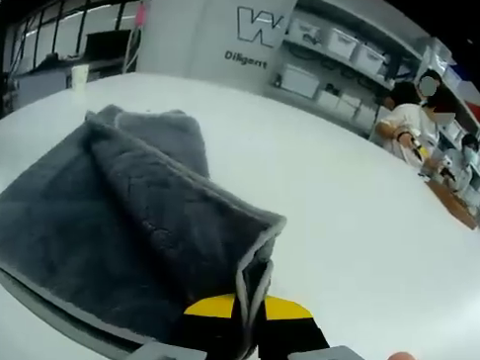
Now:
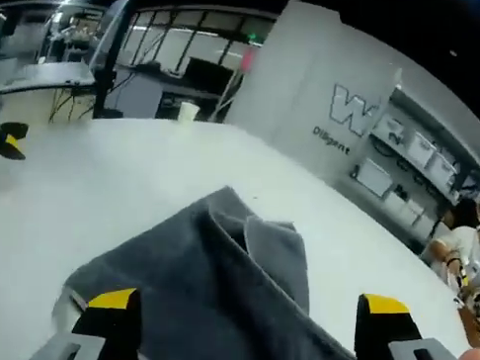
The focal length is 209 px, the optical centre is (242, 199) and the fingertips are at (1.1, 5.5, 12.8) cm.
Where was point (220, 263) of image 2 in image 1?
[92, 153]
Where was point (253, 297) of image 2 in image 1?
[117, 163]
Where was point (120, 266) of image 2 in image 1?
[8, 199]
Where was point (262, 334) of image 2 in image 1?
[127, 200]
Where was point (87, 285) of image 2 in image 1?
out of view
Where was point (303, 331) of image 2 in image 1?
[185, 188]
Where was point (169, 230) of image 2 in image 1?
[54, 156]
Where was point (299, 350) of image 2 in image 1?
[182, 210]
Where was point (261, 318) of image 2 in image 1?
[124, 182]
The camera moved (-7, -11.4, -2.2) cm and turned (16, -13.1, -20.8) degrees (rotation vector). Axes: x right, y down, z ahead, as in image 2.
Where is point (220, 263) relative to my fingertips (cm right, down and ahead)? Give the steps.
Match in image 1: (92, 153)
Lens distortion: too large to triangulate
Depth by eye ≈ 24.4 cm
Right of the camera ≈ -2.6 cm
Down from the camera ≈ 7.7 cm
Offset = (right, down, depth) - fingertips = (-2.6, 7.7, 24.4) - (1.1, 5.5, 12.8) = (-3.7, 2.2, 11.6) cm
Between the fingers? no
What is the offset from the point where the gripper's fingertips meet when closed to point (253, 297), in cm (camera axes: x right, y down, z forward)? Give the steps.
Match in image 1: (117, 163)
Lens distortion: too large to triangulate
Depth by eye ≈ 19.9 cm
Right of the camera ≈ 1.1 cm
Down from the camera ≈ 10.0 cm
Offset = (right, down, depth) - fingertips = (1.1, 10.0, 19.9) - (1.1, 5.5, 12.8) = (0.0, 4.5, 7.1) cm
Between the fingers? no
